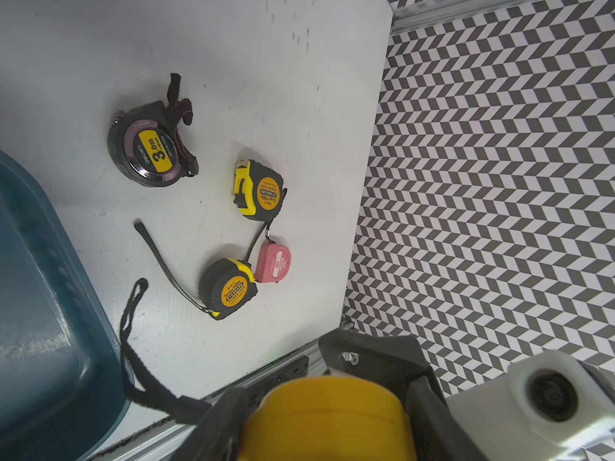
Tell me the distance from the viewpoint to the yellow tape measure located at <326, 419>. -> About 0.068 m
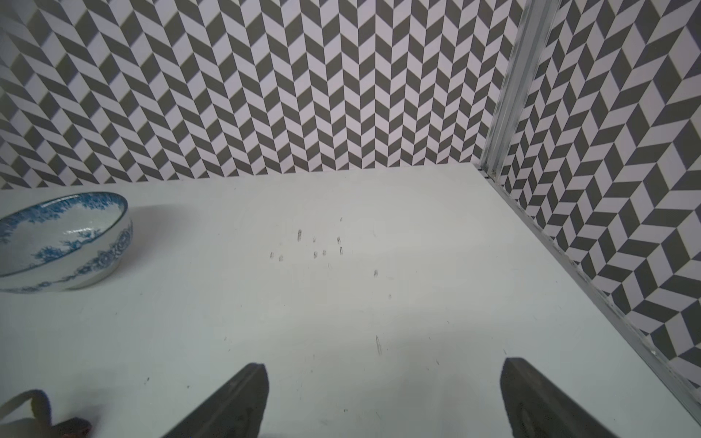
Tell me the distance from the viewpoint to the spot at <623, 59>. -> About 0.278 m
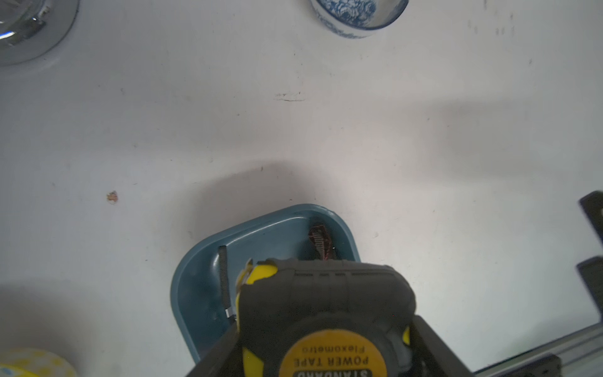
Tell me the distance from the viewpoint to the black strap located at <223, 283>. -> About 0.229 m
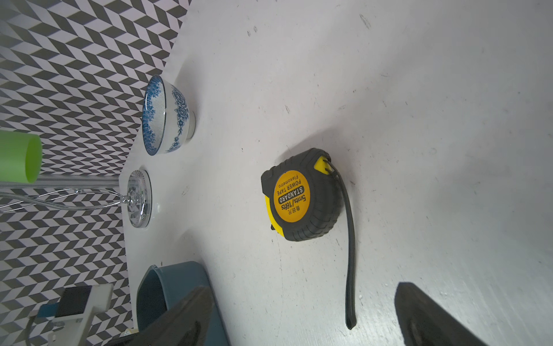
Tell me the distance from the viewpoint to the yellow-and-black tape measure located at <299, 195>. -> About 0.155 m
